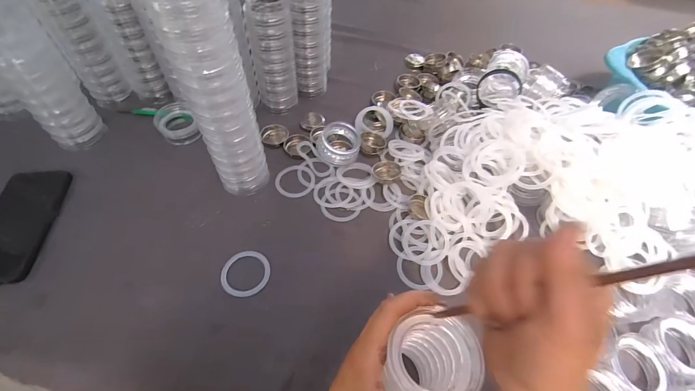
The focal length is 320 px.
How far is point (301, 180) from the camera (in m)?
0.487
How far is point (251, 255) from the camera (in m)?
0.395
